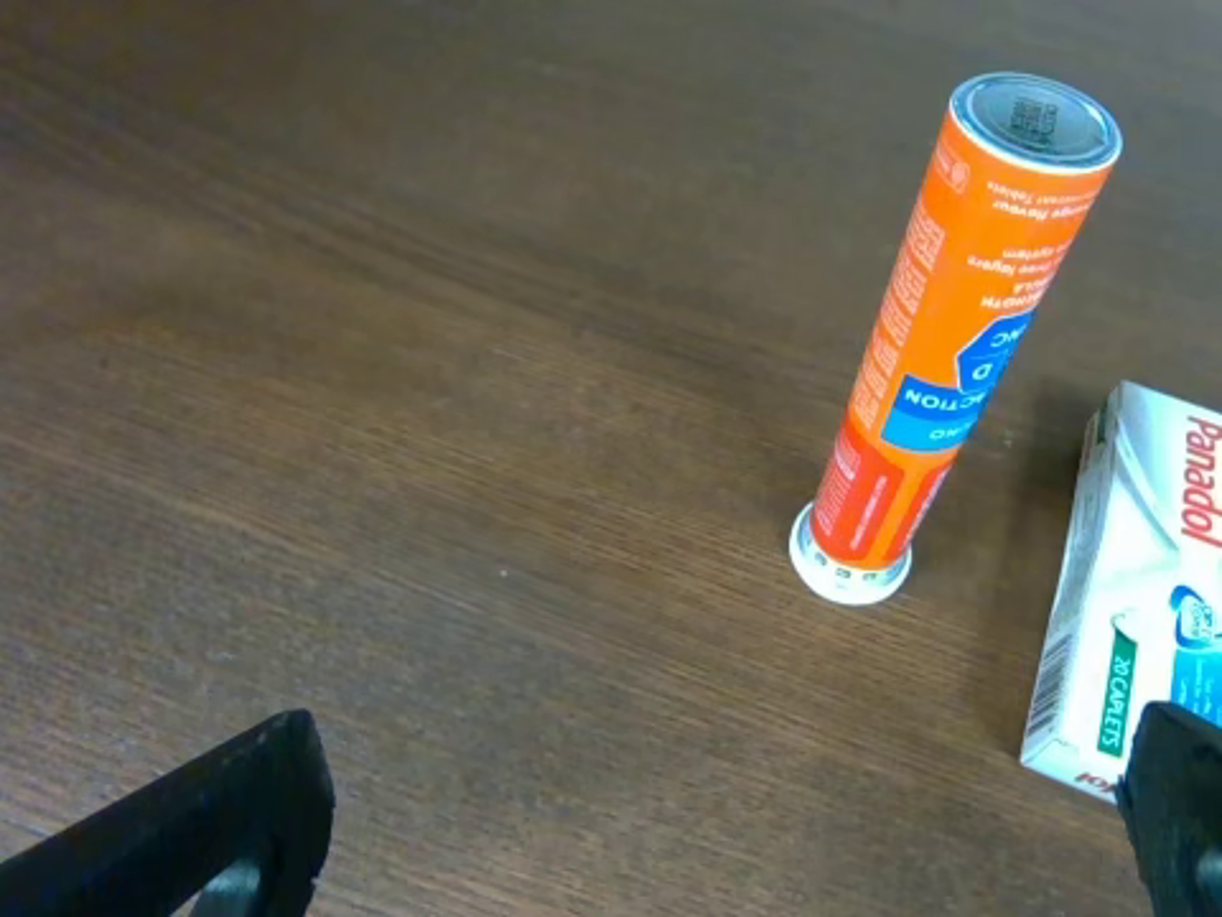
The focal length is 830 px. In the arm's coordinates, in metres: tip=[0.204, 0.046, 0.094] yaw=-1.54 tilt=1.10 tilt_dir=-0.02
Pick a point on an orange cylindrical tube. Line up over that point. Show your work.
Orange cylindrical tube: pixel (1029, 141)
Where the gripper would land: (678, 904)
Gap right in the image: about 0.044 m
Gap up in the image: about 0.089 m
Image right, in the arm's axes = (cos(yaw), sin(yaw)) = (cos(-1.54), sin(-1.54)) = (0.031, -1.000)
Image up, in the arm's axes = (-sin(yaw), cos(yaw)) = (1.000, 0.031)
Move = gap right * image right + gap up * image up = 0.044 * (0.031, -1.000) + 0.089 * (1.000, 0.031) = (0.090, -0.041) m
New position = tip + move = (0.204, 0.046) + (0.090, -0.041) = (0.294, 0.005) m
Length of the move = sqrt(0.090^2 + (-0.041)^2) = 0.099 m
Already lined up (within 0.02 m)? 0.099 >= 0.02, so no
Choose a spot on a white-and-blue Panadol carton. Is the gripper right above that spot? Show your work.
White-and-blue Panadol carton: pixel (1167, 615)
Where the gripper would land: (678, 904)
Gap right in the image: about 0.118 m
Gap up in the image: about 0.063 m
Image right, in the arm's axes = (cos(yaw), sin(yaw)) = (cos(-1.54), sin(-1.54)) = (0.031, -1.000)
Image up, in the arm's axes = (-sin(yaw), cos(yaw)) = (1.000, 0.031)
Move = gap right * image right + gap up * image up = 0.118 * (0.031, -1.000) + 0.063 * (1.000, 0.031) = (0.067, -0.116) m
New position = tip + move = (0.204, 0.046) + (0.067, -0.116) = (0.271, -0.070) m
Length of the move = sqrt(0.067^2 + (-0.116)^2) = 0.134 m
Lined up (within 0.02 m)? 0.134 >= 0.02, so no
